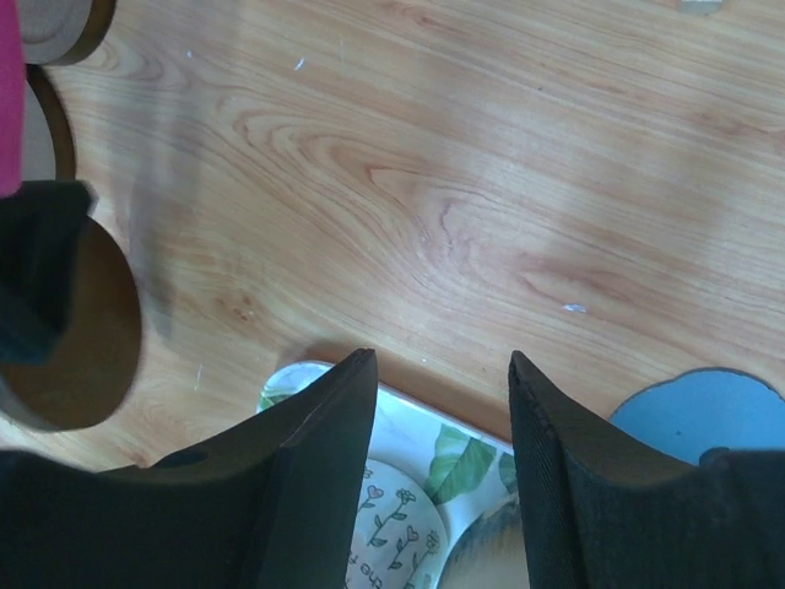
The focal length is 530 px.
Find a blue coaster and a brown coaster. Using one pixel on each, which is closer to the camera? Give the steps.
Blue coaster: pixel (710, 410), depth ≈ 22.1 cm
Brown coaster: pixel (64, 393), depth ≈ 26.2 cm
Comparison: 22.1 < 26.2
Closer: blue coaster
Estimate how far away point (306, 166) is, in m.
0.254
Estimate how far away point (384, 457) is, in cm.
28.5
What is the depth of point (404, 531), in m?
0.251
